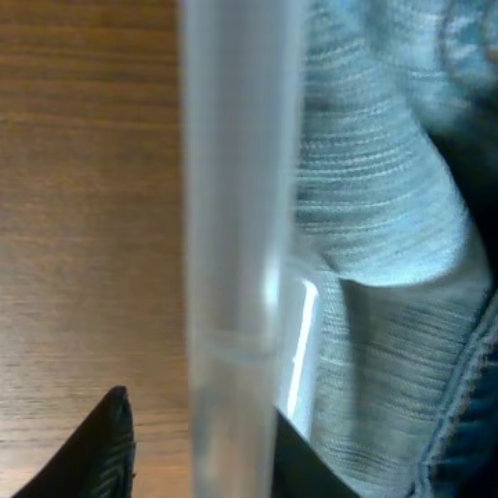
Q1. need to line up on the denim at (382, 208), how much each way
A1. right: 3.0 in; up: 0.4 in

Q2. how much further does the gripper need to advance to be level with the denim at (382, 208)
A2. about 3.7 in

